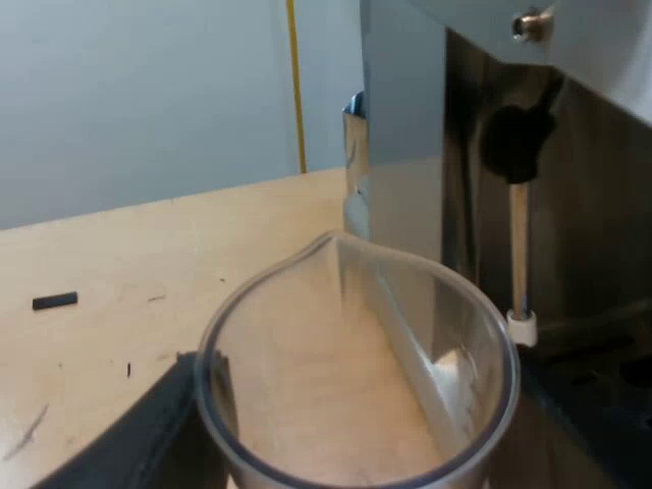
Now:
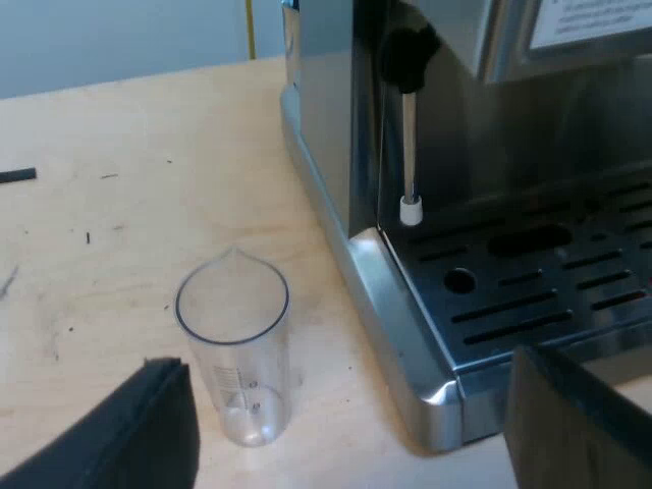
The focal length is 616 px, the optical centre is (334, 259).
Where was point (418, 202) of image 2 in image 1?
[531, 318]
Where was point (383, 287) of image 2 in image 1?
hidden
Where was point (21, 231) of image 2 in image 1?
[56, 364]
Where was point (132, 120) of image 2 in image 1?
[184, 238]
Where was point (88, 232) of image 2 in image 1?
[129, 364]
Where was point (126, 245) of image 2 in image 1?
hidden
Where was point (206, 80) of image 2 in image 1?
[261, 195]
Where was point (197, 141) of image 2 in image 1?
[251, 257]
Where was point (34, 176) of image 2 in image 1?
[74, 301]
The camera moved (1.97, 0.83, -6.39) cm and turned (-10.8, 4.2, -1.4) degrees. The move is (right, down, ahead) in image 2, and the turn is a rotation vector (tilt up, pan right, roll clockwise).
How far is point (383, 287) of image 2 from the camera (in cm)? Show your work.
In image 1: hidden, so can't triangulate
Estimated depth ≈ 36.4 cm
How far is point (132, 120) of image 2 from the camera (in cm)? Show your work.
In image 1: (184, 238)
Lens distortion: small
With the camera's turn undone = (184, 238) rotated by (10.8, -4.2, 1.4) degrees = (133, 113)
Parallax in y = 113 − 120 = -7 px, too small to triangulate
Estimated depth ≈ 55.6 cm
